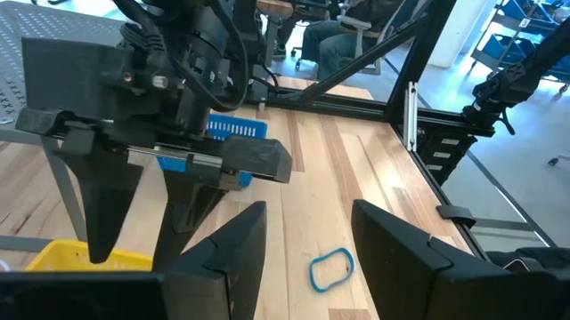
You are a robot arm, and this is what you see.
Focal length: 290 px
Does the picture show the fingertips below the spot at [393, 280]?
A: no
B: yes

A

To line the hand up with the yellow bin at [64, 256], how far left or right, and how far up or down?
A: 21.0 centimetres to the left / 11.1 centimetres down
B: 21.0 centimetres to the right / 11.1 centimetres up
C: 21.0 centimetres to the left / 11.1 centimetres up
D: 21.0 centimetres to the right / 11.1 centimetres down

A

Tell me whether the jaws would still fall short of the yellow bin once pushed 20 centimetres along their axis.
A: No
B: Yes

A

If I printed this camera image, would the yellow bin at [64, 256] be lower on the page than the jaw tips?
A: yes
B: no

A

